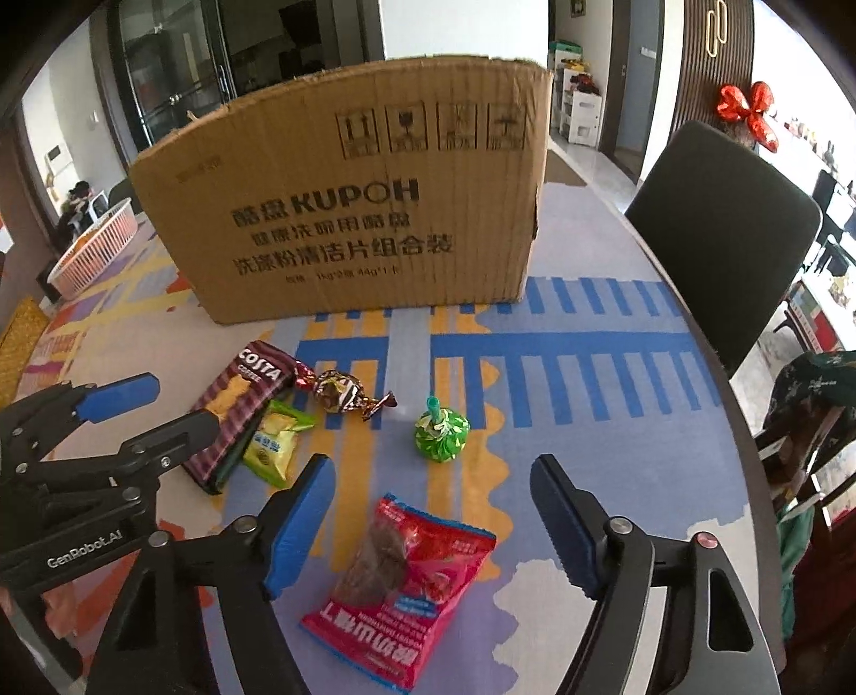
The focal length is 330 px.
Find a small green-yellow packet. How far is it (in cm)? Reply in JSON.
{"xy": [273, 441], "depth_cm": 15.0}
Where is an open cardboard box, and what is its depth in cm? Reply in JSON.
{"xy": [353, 203], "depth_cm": 14.5}
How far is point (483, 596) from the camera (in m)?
0.12
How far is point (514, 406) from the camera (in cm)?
17.0
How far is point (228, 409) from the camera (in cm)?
15.7
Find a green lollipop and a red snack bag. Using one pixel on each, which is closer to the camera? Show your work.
Green lollipop: at (442, 433), depth ~ 14.0 cm
Red snack bag: at (407, 583), depth ~ 10.9 cm
Compare the depths: 10.9 < 14.0
Answer: red snack bag
